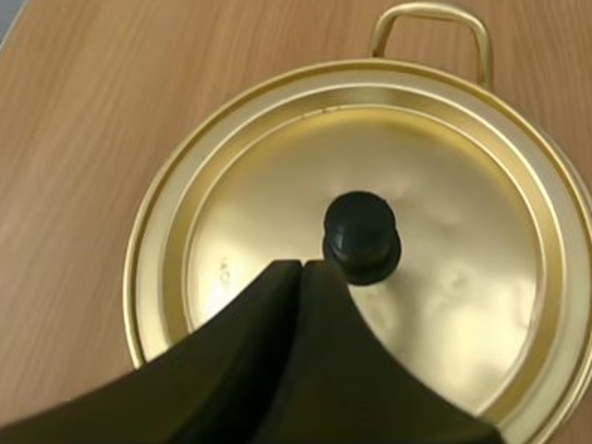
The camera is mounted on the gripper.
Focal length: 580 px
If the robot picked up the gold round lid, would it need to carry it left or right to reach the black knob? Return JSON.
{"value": "left"}
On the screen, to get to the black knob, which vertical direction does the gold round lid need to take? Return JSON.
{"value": "up"}
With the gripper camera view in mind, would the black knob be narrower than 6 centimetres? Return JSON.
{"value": true}
